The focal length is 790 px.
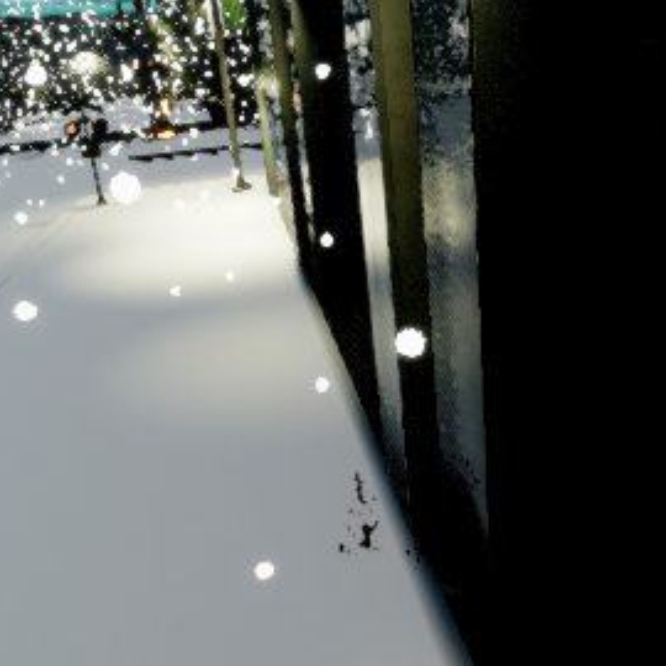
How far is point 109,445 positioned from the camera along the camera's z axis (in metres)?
7.13

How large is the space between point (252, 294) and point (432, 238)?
726 centimetres

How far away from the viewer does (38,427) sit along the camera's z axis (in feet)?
25.1

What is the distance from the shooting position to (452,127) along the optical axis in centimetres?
369

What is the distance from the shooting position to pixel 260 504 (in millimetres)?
5841

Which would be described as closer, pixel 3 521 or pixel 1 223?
pixel 3 521

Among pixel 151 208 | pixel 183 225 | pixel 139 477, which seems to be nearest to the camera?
pixel 139 477

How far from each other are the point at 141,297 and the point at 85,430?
4712 millimetres

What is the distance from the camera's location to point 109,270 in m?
13.9

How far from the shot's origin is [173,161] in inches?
1316

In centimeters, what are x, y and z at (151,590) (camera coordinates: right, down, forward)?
(-114, 163, 499)

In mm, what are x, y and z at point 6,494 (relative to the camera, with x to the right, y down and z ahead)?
(-2633, 1313, 6440)

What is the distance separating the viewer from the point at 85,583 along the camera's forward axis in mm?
5140

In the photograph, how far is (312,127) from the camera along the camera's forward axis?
436 inches

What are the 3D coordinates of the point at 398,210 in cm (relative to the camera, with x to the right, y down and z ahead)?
(37, -69, 449)

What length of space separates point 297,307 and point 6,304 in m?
4.88

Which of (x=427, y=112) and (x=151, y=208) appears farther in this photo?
(x=151, y=208)

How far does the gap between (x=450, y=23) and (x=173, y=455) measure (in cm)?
448

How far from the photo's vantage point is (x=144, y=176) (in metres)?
29.4

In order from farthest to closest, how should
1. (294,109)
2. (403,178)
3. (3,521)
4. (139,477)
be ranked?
(294,109), (139,477), (3,521), (403,178)

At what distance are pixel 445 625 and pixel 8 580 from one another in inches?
115

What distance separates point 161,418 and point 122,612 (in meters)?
2.93
